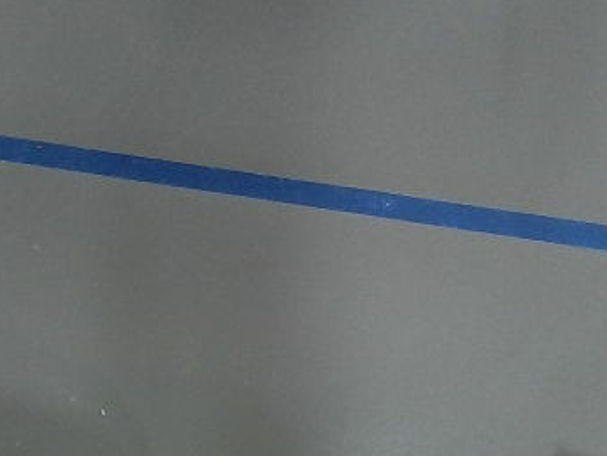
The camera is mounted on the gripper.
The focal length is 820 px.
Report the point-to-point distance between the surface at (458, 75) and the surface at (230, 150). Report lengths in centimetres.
9 cm
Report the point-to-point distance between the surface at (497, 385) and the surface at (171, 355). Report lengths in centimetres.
13 cm
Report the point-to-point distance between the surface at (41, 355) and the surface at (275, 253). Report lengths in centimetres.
11 cm
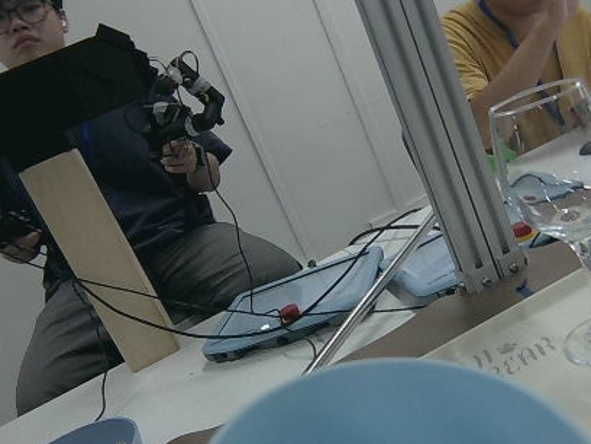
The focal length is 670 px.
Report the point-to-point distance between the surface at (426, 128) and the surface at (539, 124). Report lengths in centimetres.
19 cm
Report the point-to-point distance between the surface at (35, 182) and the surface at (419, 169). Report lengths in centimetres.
75 cm
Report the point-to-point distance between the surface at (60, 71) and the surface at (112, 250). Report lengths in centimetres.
31 cm
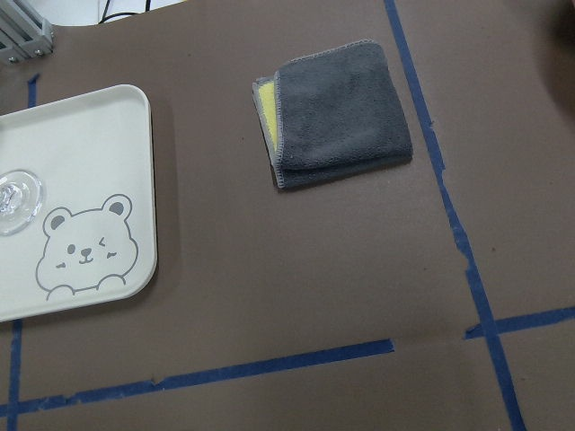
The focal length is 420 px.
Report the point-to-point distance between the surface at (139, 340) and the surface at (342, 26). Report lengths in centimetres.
36 cm
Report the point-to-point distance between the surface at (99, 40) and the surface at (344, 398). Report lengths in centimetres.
45 cm
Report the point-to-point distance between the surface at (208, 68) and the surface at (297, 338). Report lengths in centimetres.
29 cm
